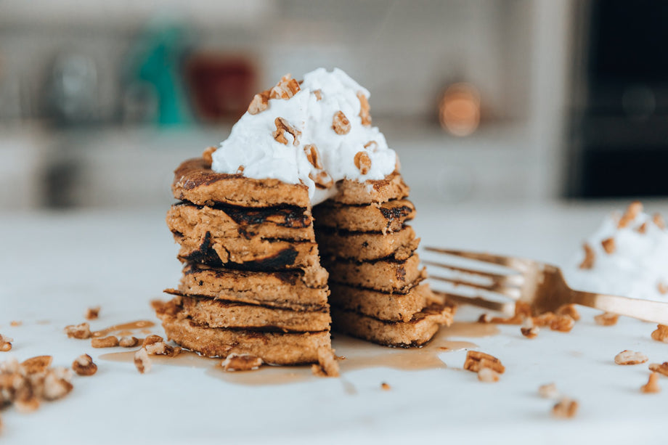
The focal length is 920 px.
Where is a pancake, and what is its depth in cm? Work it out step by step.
Pixel: (241, 340)
Edge pixels: (163, 327), (328, 348)
Size in pixels = √((328 − 163)² + (348 − 327)²) = 166 px
Real size ≈ 6.5 cm
Distance from the camera = focal length × real size ÷ size in pixels = 920 × 6.5 ÷ 166 = 36.0 cm
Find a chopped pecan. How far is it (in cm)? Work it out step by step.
Pixel: (482, 362)
Edge pixels: (465, 360), (504, 366)
Size in pixels = √((504 − 465)² + (366 − 360)²) = 39 px
Real size ≈ 1.5 cm
Distance from the camera = focal length × real size ÷ size in pixels = 920 × 1.5 ÷ 39 = 35.4 cm
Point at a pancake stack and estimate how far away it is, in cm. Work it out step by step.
Pixel: (246, 269)
Edge pixels: (202, 157), (282, 364)
Size in pixels = √((282 − 202)² + (364 − 157)²) = 222 px
Real size ≈ 8.6 cm
Distance from the camera = focal length × real size ÷ size in pixels = 920 × 8.6 ÷ 222 = 35.6 cm
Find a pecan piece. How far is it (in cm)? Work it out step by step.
Pixel: (241, 362)
Edge pixels: (220, 364), (263, 361)
Size in pixels = √((263 − 220)² + (364 − 361)²) = 43 px
Real size ≈ 1.6 cm
Distance from the camera = focal length × real size ÷ size in pixels = 920 × 1.6 ÷ 43 = 34.2 cm
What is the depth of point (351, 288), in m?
0.394
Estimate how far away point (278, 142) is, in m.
0.361
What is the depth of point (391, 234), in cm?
37.7
